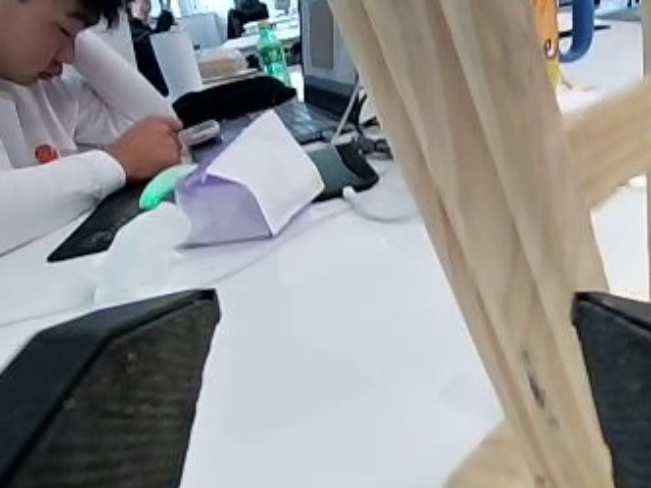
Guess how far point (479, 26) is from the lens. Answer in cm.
10.5
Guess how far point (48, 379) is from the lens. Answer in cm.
6.6
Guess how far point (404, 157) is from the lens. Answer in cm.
13.4
